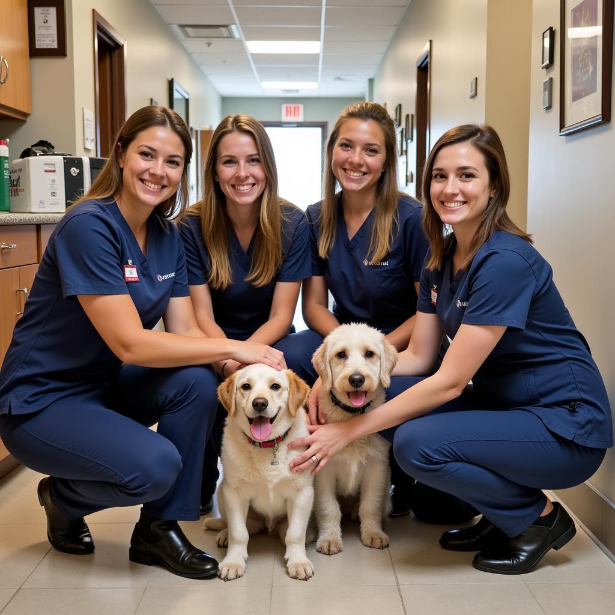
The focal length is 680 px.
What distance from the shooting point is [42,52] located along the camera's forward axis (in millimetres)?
4027

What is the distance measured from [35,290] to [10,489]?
100cm

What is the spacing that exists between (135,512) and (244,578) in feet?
1.98

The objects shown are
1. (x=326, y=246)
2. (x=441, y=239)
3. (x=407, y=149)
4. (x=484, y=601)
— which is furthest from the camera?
(x=407, y=149)

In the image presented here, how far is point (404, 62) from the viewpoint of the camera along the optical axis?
687cm

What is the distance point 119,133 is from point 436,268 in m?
1.00

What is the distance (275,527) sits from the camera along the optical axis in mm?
2070

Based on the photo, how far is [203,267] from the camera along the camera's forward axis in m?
2.35

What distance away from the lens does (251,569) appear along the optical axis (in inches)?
73.3

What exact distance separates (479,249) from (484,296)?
151mm

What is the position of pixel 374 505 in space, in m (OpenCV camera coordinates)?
(0.20, 0.58, 2.01)

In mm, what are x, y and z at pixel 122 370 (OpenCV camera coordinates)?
(-553, 189, 2037)

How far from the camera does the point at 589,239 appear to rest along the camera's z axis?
2080mm

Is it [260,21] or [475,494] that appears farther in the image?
[260,21]

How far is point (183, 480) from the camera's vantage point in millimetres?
1849

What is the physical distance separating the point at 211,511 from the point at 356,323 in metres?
0.81

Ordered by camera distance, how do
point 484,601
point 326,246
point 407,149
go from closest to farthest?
point 484,601
point 326,246
point 407,149

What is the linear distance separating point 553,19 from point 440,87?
2639 millimetres

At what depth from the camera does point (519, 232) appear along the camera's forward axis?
72.7 inches

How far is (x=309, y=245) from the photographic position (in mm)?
2422

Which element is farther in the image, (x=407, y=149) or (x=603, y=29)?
(x=407, y=149)

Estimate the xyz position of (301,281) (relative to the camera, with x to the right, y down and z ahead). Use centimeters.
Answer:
(-2, -9, 242)

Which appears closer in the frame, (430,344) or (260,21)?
(430,344)
